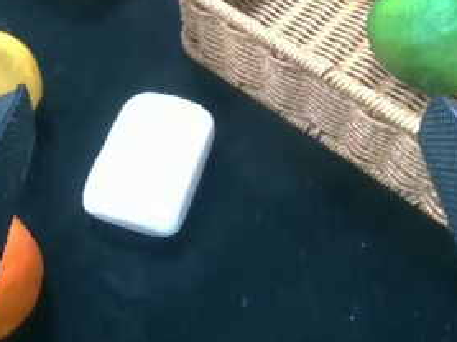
For a two-finger grasp, how wide is the white soap bar at <142, 186>, in m? Roughly is fine. Tell me briefly. For the white soap bar at <142, 186>, the width is 0.06m.
Compute the real length of the white soap bar at <142, 186>. I need it in m. Roughly is fine. Tell me briefly. The estimated length of the white soap bar at <142, 186> is 0.09m.
